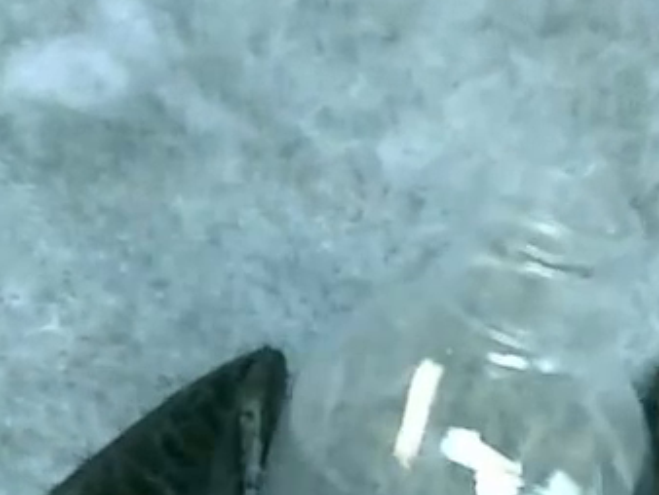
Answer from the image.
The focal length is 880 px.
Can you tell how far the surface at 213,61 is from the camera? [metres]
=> Approximately 0.102 metres.
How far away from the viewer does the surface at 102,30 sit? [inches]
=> Close to 4.0 inches.
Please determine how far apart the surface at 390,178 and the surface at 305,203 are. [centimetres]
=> Roughly 1.1 centimetres.
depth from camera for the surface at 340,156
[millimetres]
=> Depth: 106 millimetres.
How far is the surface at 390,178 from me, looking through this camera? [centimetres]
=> I'd estimate 10.7 centimetres.
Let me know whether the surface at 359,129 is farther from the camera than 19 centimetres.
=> No
